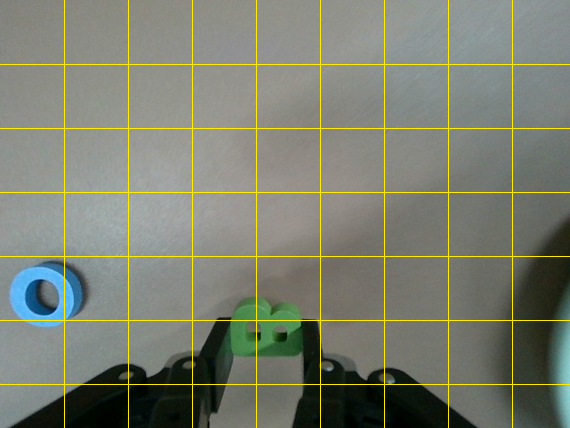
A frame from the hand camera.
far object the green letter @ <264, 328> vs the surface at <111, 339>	the surface at <111, 339>
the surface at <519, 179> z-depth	161 mm
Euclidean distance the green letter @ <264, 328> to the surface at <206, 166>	79 mm
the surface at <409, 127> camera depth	158 mm
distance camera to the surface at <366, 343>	175 mm
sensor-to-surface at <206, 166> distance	162 mm
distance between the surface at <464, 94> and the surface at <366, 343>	128 mm
